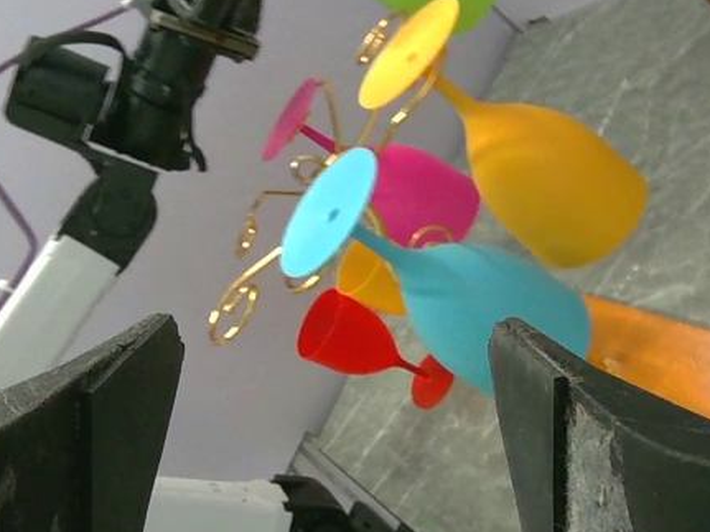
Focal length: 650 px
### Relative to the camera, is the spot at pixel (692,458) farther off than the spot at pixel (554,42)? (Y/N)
N

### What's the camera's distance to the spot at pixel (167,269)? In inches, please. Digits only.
33.0

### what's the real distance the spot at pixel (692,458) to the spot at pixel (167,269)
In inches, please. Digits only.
32.3

